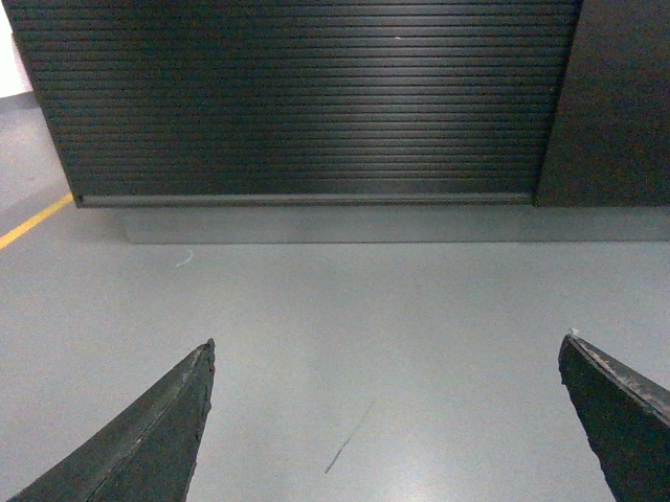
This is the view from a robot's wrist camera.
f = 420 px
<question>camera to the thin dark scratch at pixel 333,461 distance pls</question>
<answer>Looks like 69.8 cm.</answer>
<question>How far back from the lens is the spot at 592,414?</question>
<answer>It's 8.5 cm away.</answer>
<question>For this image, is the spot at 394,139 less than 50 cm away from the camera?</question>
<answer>Nope</answer>
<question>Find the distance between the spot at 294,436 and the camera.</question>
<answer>73.4 cm, roughly.</answer>
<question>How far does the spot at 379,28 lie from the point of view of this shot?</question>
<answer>97.0 cm from the camera.</answer>
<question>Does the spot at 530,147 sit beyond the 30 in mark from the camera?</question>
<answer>Yep</answer>
